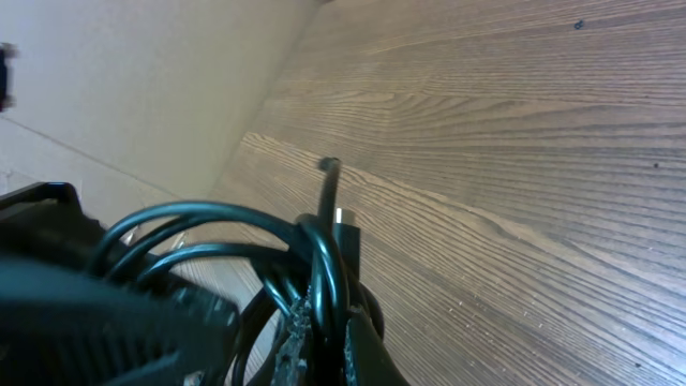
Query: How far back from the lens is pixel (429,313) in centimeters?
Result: 32.1 centimeters.
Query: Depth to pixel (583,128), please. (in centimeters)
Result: 29.3 centimeters.
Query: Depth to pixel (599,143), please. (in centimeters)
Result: 27.9 centimeters.
